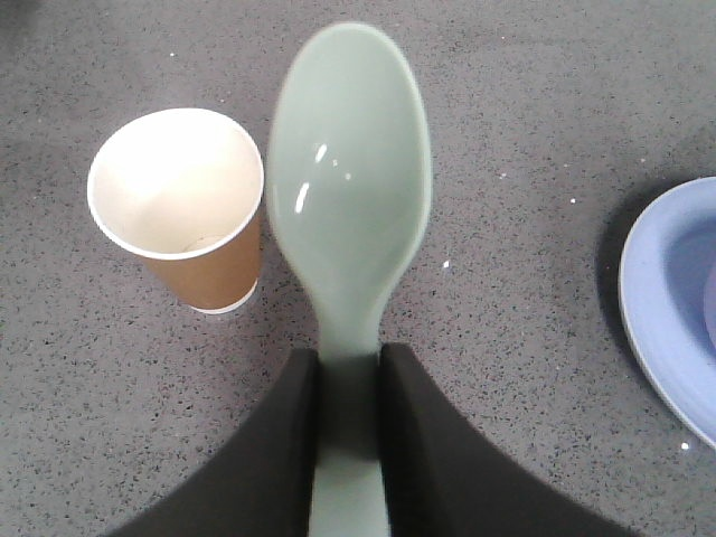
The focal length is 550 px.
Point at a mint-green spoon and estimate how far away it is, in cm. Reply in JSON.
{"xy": [349, 176], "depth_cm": 14.2}
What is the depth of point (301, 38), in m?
0.498
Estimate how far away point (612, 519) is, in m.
0.338
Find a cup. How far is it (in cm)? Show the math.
Pixel: (175, 181)
Endpoints: (171, 290), (178, 108)
Size in pixels = √((178 - 171)² + (290 - 108)²) = 182 px
Real size ≈ 10.1 cm
Depth = focal length · real size / size in pixels = 550 · 10.1 / 182 = 30.5 cm
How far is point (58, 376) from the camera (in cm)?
35.6
